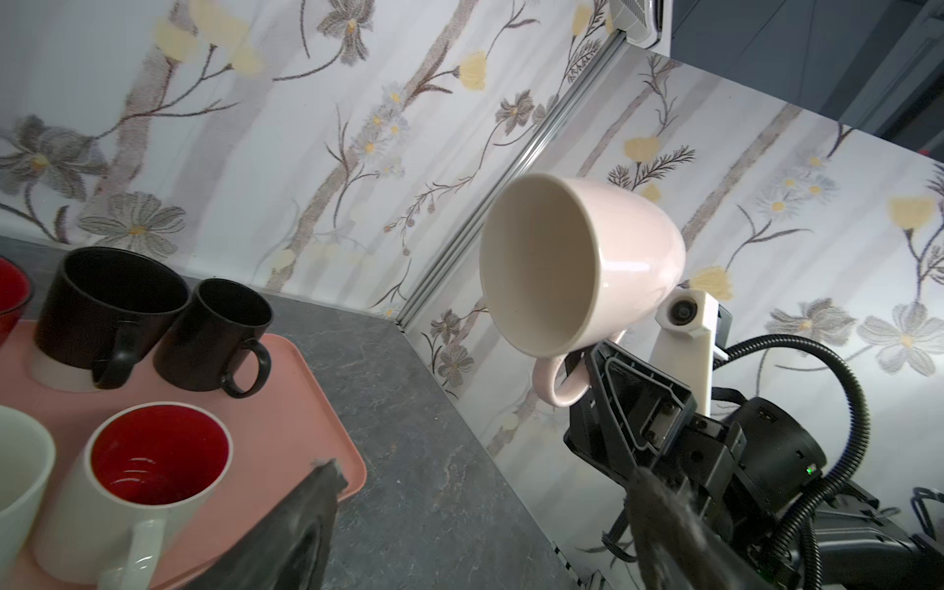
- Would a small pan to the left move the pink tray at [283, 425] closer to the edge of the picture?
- No.
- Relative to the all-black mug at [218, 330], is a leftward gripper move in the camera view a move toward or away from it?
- Toward.
